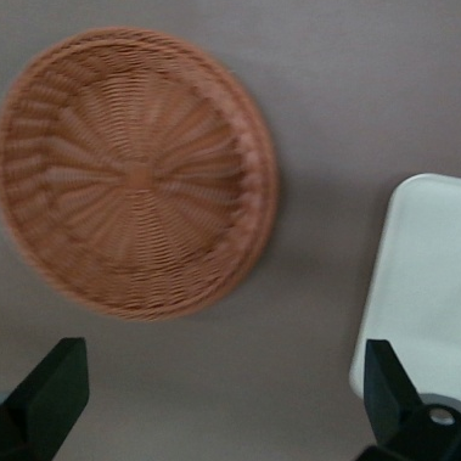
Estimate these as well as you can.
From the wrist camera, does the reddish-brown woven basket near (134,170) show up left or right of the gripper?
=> left
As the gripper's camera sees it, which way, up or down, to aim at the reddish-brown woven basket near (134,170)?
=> up
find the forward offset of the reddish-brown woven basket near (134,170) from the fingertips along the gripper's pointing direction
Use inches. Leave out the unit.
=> 13.7
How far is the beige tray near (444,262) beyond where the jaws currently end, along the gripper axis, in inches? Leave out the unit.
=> 12.8
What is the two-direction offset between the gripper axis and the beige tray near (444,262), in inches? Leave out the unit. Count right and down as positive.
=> 8.0, 2.9
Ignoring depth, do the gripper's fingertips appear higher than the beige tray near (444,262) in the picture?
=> no
